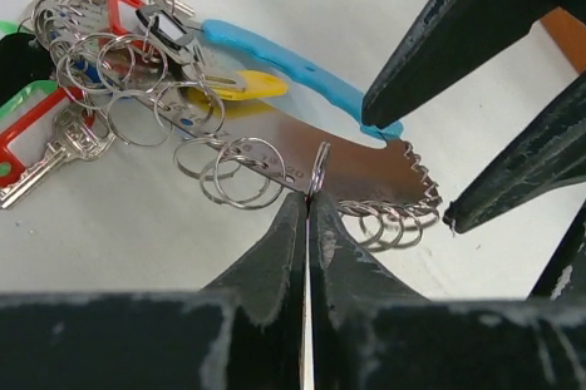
**If the blue plastic handle tows the black tag at 16,62 behind it, which way is the pair heading in the image, left or right?
A: left B: right**
B

**If the camera image were flipped horizontally, on which side of the blue plastic handle would the black tag at 16,62 appear, left or right?
A: left B: right**
B

